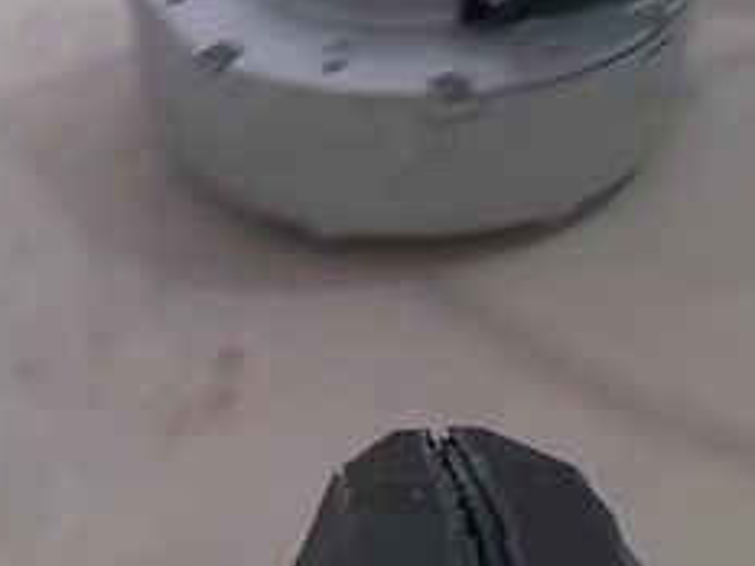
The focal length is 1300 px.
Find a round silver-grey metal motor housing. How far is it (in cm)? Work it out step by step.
Location: (317, 82)
Opposite edges: (138, 42), (684, 12)
Size in pixels = √((684 - 138)² + (42 - 12)²) = 547 px
Real size ≈ 8.4 cm
Distance = focal length · real size / size in pixels = 1300 · 8.4 / 547 = 20.0 cm
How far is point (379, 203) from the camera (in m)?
0.194
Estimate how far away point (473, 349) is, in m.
0.187
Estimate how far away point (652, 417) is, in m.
0.173
